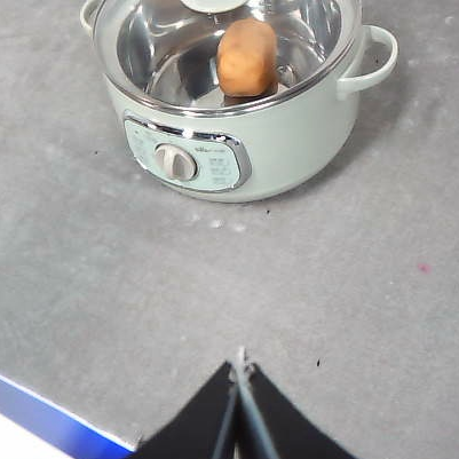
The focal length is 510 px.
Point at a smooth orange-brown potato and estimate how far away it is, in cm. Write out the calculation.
Location: (248, 45)
Endpoints: (218, 57), (275, 57)
Apparent span = 275 - 218 = 57 px
True span ~ 5.7 cm
Distance from the camera = focal length * true span / apparent span = 510 * 5.7 / 57 = 51.0 cm
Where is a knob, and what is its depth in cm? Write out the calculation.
Location: (174, 160)
Endpoints: (158, 145), (191, 179)
Apparent span = sqrt((191 - 158)**2 + (179 - 145)**2) = 47 px
True span ~ 4.0 cm
Distance from the camera = focal length * true span / apparent span = 510 * 4.0 / 47 = 43.4 cm
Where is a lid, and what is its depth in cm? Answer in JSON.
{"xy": [155, 45], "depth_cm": 53.1}
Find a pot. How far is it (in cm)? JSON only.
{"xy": [218, 148], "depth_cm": 43.0}
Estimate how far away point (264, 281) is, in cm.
48.3
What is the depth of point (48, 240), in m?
0.532
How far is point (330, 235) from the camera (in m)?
0.499
